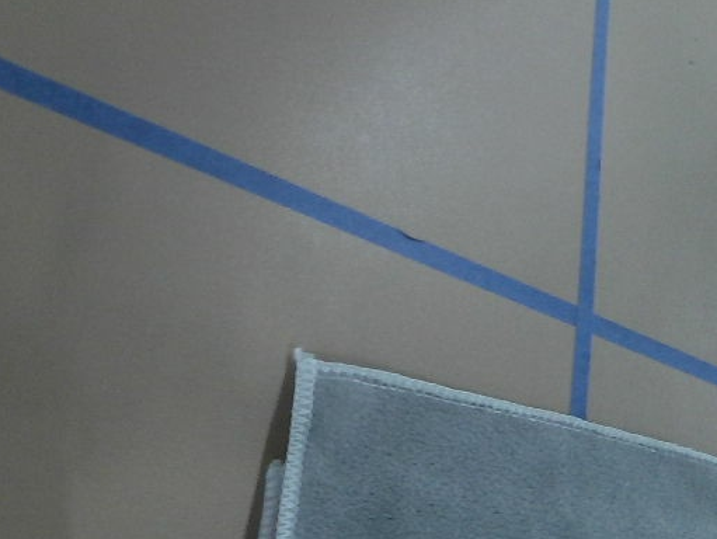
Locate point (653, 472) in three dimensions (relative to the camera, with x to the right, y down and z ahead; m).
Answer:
(0.135, 0.093, 0.298)

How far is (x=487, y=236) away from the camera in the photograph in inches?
11.15

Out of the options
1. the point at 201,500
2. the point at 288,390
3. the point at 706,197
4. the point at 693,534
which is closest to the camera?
the point at 201,500

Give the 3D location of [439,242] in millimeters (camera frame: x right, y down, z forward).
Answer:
(34, -11, 270)

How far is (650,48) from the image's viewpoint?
1.226 feet

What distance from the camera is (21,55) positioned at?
206 mm

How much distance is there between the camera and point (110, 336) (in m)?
0.200

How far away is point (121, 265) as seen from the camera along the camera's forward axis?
8.12 inches

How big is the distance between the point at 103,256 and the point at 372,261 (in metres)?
0.098

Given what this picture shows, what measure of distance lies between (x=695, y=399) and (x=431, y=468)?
6.43 inches

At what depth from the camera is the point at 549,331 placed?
0.288m

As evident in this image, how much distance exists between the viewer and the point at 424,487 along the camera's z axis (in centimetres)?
23.6

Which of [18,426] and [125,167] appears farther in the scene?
[125,167]

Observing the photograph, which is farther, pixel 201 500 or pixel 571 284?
pixel 571 284

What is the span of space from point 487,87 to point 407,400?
0.152 metres

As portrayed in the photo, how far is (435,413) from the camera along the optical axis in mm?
249

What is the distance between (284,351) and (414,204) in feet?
0.279

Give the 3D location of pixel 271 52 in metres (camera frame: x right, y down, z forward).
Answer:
(-0.033, -0.083, 0.252)

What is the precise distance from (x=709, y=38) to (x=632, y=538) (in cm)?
30.3

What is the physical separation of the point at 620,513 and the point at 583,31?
24.0 centimetres

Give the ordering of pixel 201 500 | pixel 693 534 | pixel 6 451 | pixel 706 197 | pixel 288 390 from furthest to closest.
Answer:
pixel 706 197
pixel 693 534
pixel 288 390
pixel 201 500
pixel 6 451

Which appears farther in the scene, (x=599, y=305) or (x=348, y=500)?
(x=599, y=305)

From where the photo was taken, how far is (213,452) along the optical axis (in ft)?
0.679
